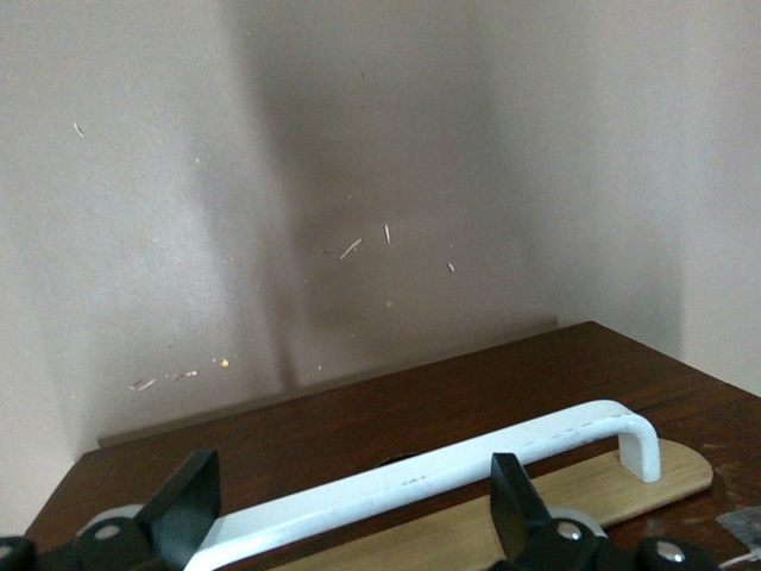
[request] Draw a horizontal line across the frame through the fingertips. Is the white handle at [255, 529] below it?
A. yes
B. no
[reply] A
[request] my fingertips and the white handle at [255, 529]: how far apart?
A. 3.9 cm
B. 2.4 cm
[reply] A
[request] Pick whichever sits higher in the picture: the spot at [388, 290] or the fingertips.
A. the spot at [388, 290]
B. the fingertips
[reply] A
